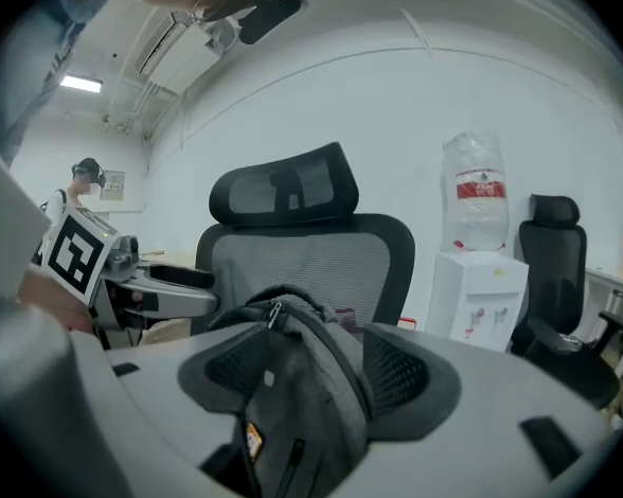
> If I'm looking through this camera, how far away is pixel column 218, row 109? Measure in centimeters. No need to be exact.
112 centimeters
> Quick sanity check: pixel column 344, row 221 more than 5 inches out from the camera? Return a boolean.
True
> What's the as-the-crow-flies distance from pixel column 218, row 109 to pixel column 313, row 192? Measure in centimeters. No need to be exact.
173 centimeters
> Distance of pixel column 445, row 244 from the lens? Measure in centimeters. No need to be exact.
58 centimeters
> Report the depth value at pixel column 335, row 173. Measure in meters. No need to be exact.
0.26 meters
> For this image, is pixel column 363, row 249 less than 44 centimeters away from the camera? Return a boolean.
True
